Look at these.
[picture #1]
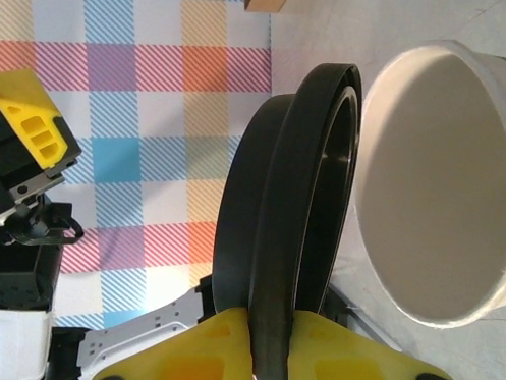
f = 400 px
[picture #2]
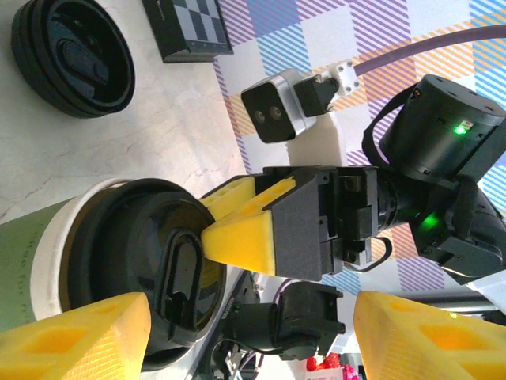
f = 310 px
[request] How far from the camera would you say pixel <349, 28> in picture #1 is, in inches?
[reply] It's about 16.2 in away.
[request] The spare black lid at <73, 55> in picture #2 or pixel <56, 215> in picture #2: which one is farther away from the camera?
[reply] The spare black lid at <73, 55> in picture #2 is the farther one.
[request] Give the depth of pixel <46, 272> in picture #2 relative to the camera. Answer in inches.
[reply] Somewhere near 4.3 in.
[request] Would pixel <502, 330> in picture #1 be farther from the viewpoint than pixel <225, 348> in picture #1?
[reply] yes
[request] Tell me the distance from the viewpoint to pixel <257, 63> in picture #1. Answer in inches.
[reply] The depth is 31.7 in.
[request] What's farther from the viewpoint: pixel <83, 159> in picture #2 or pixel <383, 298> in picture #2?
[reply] The farther one is pixel <83, 159> in picture #2.
